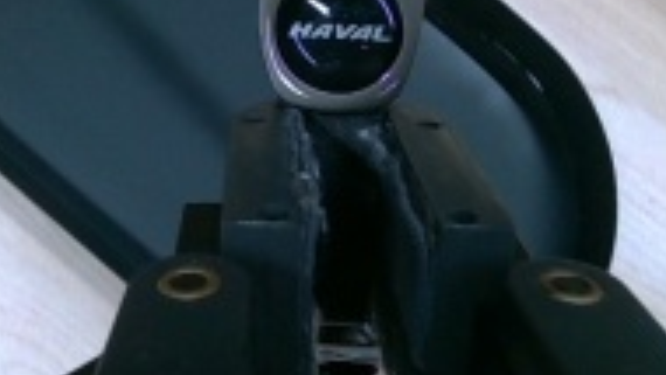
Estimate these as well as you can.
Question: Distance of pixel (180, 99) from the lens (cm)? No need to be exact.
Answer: 28cm

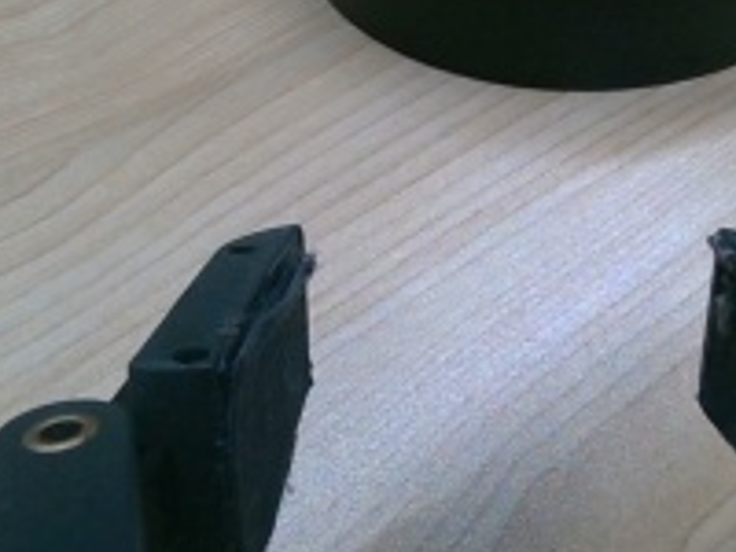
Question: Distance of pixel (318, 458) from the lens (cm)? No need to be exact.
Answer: 14cm

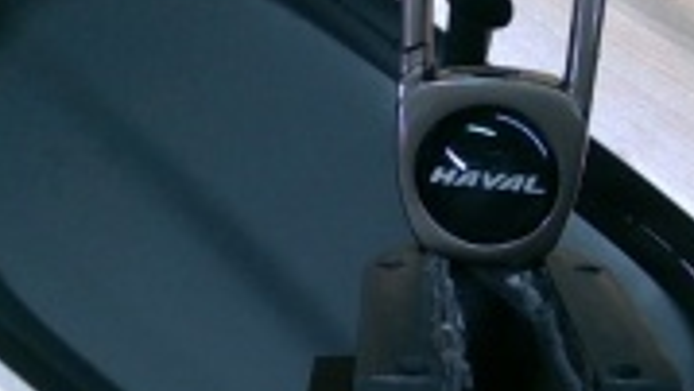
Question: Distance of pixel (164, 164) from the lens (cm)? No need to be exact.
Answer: 28cm

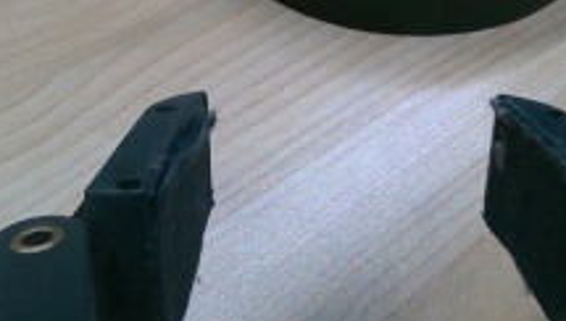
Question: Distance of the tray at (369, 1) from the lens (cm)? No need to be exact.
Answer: 18cm

